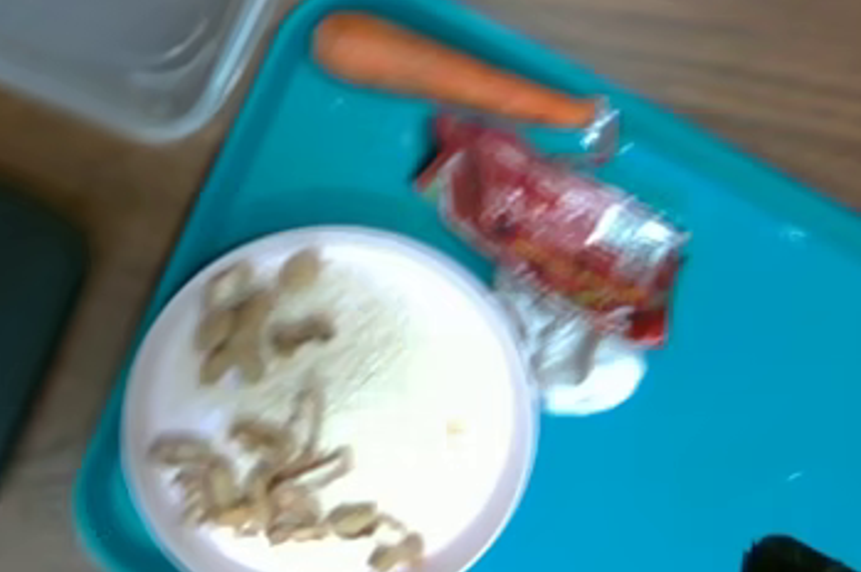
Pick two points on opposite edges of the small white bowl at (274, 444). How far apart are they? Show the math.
True size ≈ 18.9 cm
Edge pixels: (133, 498), (519, 353)
Apparent size = √((519 − 133)² + (498 − 353)²) = 412 px
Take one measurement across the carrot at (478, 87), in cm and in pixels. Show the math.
True size ≈ 12.8 cm
Edge pixels: (314, 33), (588, 124)
Apparent size = √((588 − 314)² + (124 − 33)²) = 289 px
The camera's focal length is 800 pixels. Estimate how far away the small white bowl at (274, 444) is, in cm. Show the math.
Distance from the camera = focal length × true size ÷ apparent size = 800 × 18.9 ÷ 412 = 36.7 cm
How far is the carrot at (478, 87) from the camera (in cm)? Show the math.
Distance from the camera = focal length × true size ÷ apparent size = 800 × 12.8 ÷ 289 = 35.4 cm
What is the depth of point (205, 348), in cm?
36.4
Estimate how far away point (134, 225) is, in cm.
36.5
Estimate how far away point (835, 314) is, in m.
0.395
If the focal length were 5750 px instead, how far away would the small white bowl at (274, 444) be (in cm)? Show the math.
Distance from the camera = focal length × true size ÷ apparent size = 5750 × 18.9 ÷ 412 = 263.8 cm
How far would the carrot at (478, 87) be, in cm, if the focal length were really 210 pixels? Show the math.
Distance from the camera = focal length × true size ÷ apparent size = 210 × 12.8 ÷ 289 = 9.3 cm
